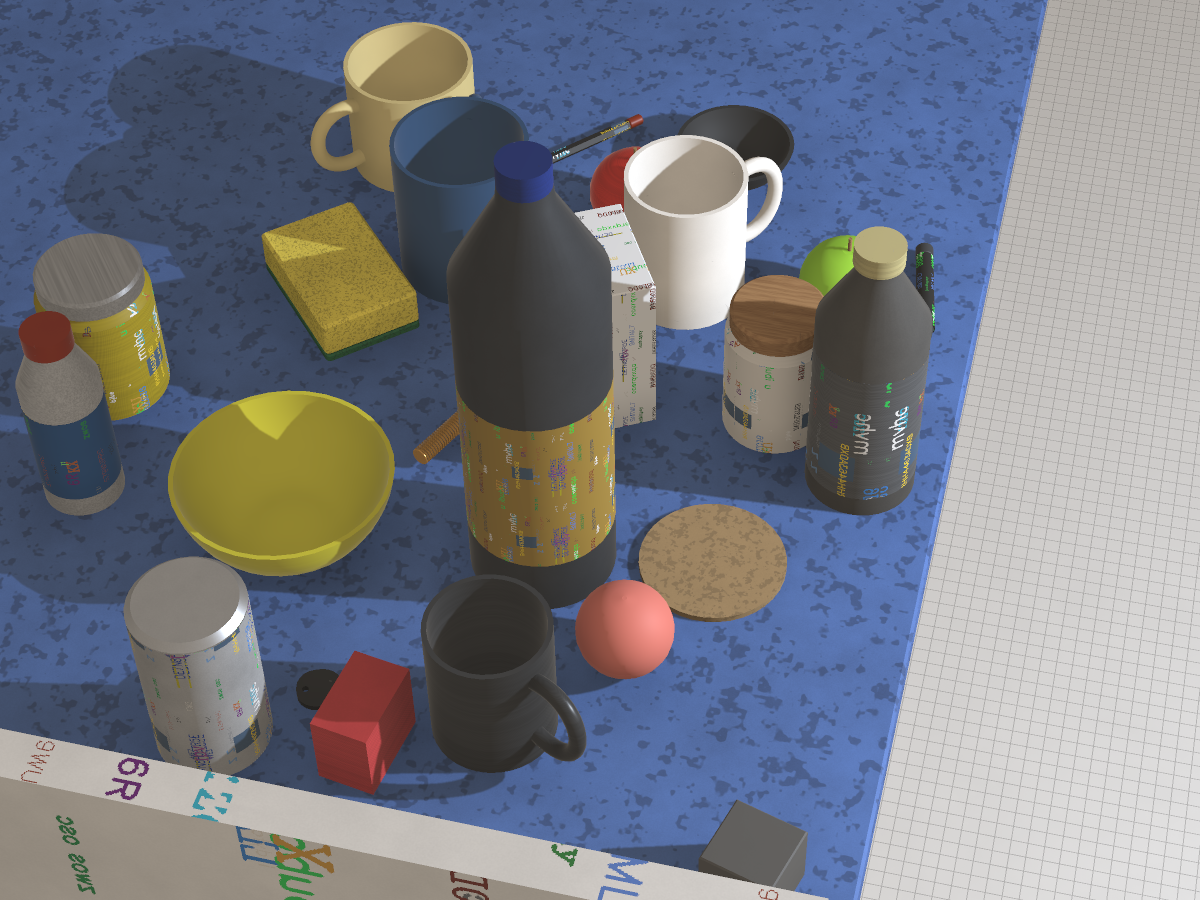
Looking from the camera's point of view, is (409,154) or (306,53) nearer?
(409,154)

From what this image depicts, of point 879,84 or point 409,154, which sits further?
point 879,84

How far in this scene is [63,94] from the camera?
1774 millimetres

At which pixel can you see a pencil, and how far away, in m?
[597, 138], 1.723 m

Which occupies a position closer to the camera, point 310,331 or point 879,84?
point 310,331

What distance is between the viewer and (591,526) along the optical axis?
1.409m

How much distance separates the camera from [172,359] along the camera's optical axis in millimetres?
1592

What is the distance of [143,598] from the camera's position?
1.301 metres

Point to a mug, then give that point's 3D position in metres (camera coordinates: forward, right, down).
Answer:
(500, 703), at (1.323, -0.054, 0.137)

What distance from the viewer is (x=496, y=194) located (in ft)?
4.123

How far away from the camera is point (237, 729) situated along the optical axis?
1342 mm

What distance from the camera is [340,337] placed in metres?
1.576

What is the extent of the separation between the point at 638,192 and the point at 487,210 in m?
0.337

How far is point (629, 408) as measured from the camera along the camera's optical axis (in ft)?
5.031

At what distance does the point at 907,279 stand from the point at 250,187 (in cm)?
52.7

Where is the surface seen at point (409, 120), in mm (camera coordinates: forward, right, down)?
(1594, -124, -214)

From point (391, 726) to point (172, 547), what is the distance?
21.4 cm

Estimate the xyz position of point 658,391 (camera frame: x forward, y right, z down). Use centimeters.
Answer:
(156.5, 3.7, -3.7)

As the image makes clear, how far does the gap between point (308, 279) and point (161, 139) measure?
0.719ft
